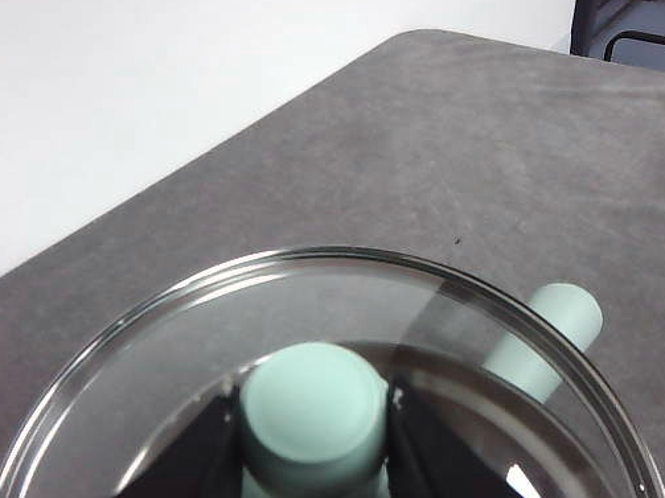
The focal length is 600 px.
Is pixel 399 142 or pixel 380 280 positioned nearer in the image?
pixel 380 280

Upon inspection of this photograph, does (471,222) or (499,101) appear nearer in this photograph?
(471,222)

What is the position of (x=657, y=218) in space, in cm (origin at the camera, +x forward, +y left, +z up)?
(49.0, -25.9, 2.4)

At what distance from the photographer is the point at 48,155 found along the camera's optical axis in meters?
0.491

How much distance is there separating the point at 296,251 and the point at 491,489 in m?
0.134

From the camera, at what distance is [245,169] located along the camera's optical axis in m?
0.589

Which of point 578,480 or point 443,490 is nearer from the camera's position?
point 443,490

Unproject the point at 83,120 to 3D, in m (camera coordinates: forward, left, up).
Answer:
(0.505, 0.210, 0.109)

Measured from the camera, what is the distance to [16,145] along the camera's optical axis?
468mm

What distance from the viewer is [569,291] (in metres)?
0.273

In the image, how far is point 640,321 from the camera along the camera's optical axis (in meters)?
0.412

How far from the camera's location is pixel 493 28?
3.360 feet

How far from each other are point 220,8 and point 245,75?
7.5 cm

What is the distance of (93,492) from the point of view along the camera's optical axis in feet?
0.532

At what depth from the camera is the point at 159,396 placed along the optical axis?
181mm

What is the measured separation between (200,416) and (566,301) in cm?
20.7

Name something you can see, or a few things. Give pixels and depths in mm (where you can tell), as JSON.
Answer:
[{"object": "pot handle", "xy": [315, 422], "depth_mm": 107}, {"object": "glass lid", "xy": [132, 390]}]

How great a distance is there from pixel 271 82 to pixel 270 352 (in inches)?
20.41
